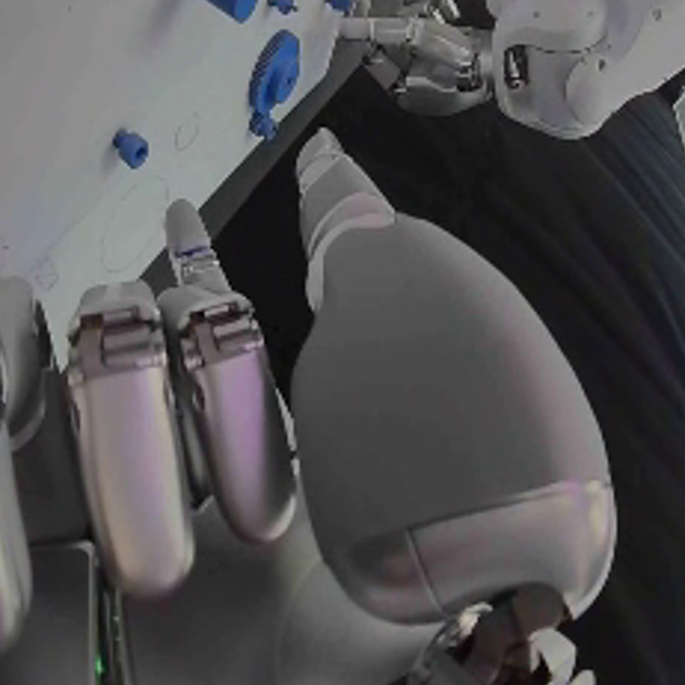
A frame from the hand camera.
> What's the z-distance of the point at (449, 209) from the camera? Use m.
about 0.97 m
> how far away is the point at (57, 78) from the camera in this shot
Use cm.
about 11 cm
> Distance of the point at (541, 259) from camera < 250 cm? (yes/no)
yes
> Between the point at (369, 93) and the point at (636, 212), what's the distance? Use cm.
about 127 cm
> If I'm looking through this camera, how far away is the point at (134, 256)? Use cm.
about 26 cm
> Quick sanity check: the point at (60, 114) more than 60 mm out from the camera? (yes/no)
yes
